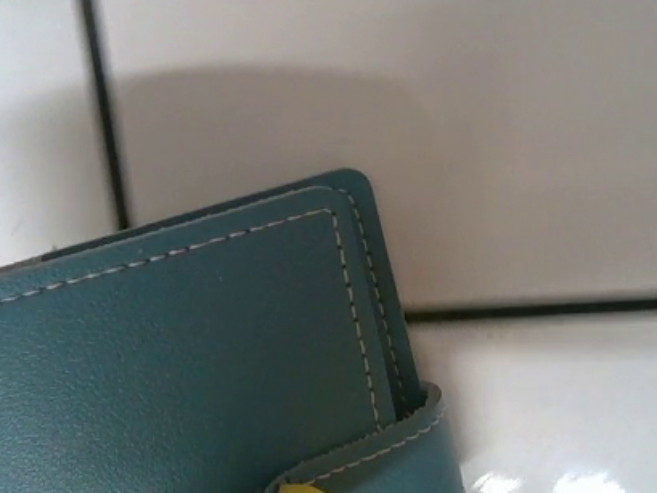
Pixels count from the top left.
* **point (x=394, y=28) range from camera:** 0.110 meters
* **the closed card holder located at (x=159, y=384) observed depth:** 0.090 meters
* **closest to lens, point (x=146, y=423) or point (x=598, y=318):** Point (x=146, y=423)
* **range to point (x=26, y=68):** 0.117 meters
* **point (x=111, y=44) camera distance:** 0.115 meters
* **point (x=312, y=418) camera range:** 0.097 meters
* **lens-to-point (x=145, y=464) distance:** 0.090 meters
